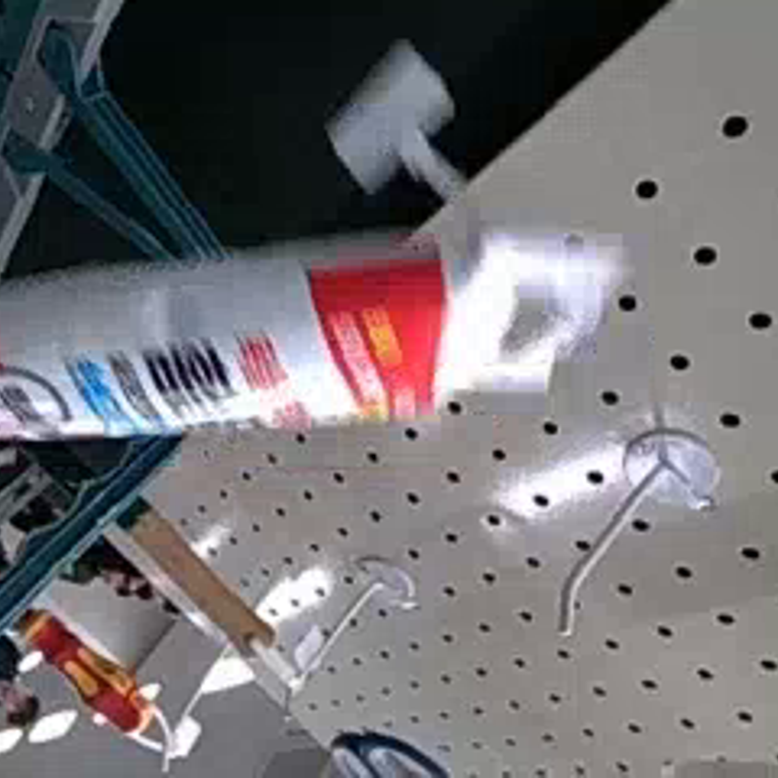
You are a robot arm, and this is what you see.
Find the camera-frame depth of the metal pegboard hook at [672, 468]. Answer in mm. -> The range from the camera to the metal pegboard hook at [672, 468] is 270 millimetres.
